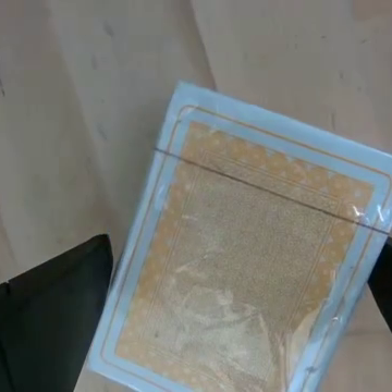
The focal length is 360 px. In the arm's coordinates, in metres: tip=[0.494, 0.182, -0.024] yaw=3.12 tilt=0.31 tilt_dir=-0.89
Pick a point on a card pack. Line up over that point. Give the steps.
Card pack: at (247, 262)
Where the gripper would land: (248, 252)
Error right in the image ≈ 0.002 m
Error up in the image ≈ 0.004 m
Image right, in the arm's axes = (cos(yaw), sin(yaw)) = (cos(3.12), sin(3.12)) = (-1.000, 0.022)
Image up, in the arm's axes = (-sin(yaw), cos(yaw)) = (-0.022, -1.000)
Move = error right × image right + error up × image up = 0.002 × (-1.000, 0.022) + 0.004 × (-0.022, -1.000) = (-0.002, -0.004) m
Target = tip + move = (0.494, 0.182) + (-0.002, -0.004) = (0.492, 0.178) m
Distance to move = √((-0.002)² + (-0.004)²) = 0.004 m
Lined up before moving (within 0.02 m)? 0.004 < 0.02, so yes
